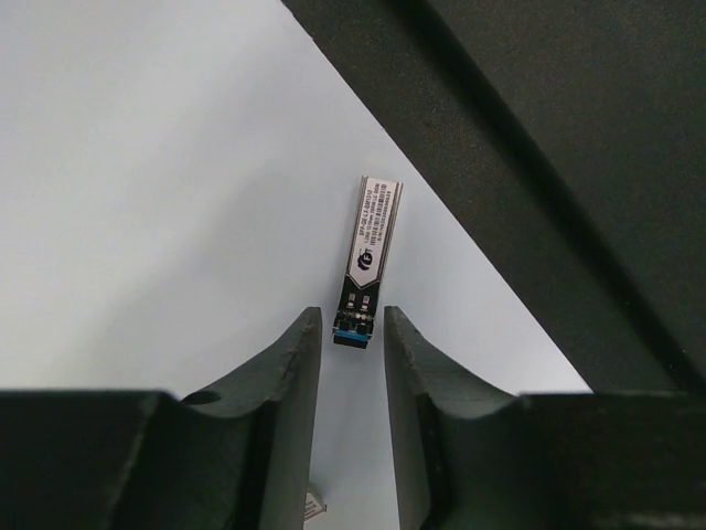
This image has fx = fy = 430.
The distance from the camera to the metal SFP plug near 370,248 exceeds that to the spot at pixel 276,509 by seventy millimetres.
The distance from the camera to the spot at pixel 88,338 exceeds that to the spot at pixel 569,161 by thirty-three millimetres.
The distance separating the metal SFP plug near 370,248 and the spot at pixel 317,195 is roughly twenty-six millimetres.
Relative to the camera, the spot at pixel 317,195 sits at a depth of one hundred forty-six millimetres.
